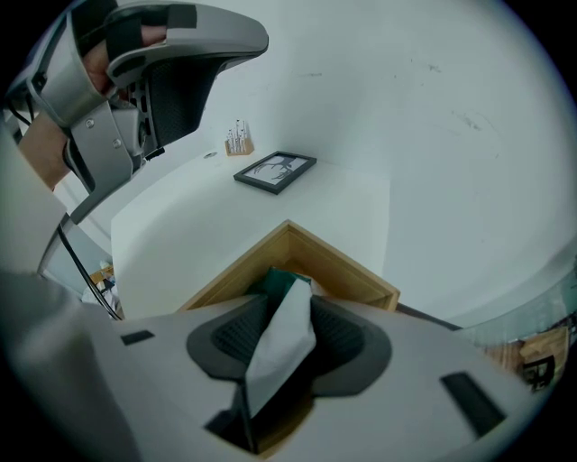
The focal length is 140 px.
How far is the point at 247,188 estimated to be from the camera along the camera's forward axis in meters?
0.318

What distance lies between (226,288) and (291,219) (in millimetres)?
161

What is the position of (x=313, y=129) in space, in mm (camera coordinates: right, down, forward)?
(64, -277, 323)

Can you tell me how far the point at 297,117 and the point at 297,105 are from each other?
0.035 metres

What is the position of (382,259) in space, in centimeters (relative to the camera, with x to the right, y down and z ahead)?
(14.2, 4.6, 18.3)

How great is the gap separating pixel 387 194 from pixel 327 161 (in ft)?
0.628

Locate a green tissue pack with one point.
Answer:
[271, 280]

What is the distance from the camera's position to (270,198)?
287mm

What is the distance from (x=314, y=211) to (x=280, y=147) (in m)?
0.301

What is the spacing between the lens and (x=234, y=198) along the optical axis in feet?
0.970

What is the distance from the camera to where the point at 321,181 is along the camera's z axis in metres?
0.314

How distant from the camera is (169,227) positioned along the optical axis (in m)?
0.250

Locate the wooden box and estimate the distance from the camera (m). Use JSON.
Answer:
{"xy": [346, 263], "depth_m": 0.107}

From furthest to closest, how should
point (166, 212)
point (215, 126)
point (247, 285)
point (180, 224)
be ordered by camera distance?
point (215, 126) → point (166, 212) → point (180, 224) → point (247, 285)

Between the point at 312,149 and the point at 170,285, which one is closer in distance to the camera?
the point at 170,285

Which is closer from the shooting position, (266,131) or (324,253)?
(324,253)

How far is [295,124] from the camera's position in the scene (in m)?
0.338

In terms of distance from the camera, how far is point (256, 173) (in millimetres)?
341

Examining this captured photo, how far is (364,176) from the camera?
0.322m

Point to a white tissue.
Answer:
(280, 346)
